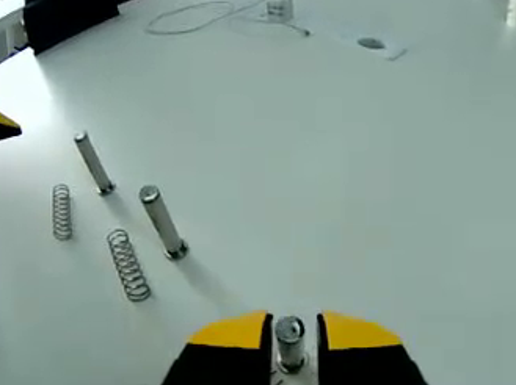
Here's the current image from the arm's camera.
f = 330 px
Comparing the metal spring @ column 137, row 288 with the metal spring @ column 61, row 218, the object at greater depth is the metal spring @ column 61, row 218.
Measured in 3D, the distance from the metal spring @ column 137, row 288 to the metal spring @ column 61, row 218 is 102mm.
